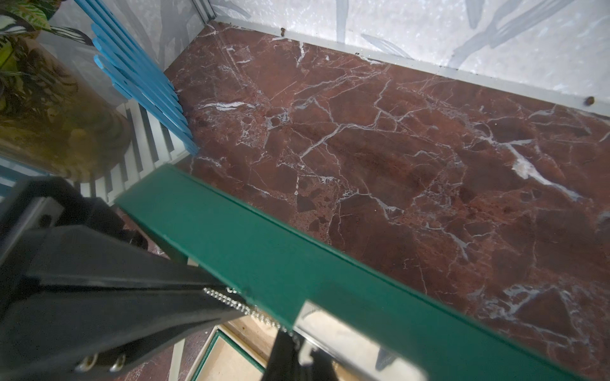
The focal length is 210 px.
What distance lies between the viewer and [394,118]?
1.047ft

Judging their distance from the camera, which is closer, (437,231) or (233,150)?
(437,231)

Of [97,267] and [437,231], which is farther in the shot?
[437,231]

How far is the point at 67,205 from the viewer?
0.349 ft

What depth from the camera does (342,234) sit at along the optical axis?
10.80 inches

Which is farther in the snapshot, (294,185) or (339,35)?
(339,35)

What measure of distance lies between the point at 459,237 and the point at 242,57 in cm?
48.5

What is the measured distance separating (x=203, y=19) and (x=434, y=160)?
0.64m

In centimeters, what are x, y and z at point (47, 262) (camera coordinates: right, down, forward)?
(-9.1, 2.4, 7.7)

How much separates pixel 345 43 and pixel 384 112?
7.62 inches

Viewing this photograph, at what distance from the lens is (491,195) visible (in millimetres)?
253

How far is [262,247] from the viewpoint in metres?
0.08

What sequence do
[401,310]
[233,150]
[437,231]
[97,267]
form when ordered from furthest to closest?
[233,150]
[437,231]
[97,267]
[401,310]

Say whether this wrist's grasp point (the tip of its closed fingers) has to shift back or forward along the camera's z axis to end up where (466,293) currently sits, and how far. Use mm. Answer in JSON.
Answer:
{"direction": "forward", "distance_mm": 129}

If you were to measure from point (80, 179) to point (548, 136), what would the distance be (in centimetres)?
71.0

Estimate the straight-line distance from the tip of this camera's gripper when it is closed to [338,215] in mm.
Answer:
198

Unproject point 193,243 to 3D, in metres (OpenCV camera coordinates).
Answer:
(-0.040, 0.018, 0.081)

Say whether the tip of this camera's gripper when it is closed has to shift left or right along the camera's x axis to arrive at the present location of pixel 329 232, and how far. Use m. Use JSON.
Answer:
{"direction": "right", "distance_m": 0.040}

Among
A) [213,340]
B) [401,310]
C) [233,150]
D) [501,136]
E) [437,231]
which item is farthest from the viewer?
[233,150]

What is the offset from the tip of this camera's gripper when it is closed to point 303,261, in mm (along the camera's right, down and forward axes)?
(1, -29, -22)

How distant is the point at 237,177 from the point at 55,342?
0.28 m

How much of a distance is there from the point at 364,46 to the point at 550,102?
0.28 meters

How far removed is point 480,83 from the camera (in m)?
0.31

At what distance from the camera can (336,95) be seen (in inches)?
14.15

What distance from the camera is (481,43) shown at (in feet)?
1.01

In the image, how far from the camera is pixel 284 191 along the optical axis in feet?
1.03

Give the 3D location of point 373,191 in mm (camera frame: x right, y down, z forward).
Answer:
(100, -1, 286)
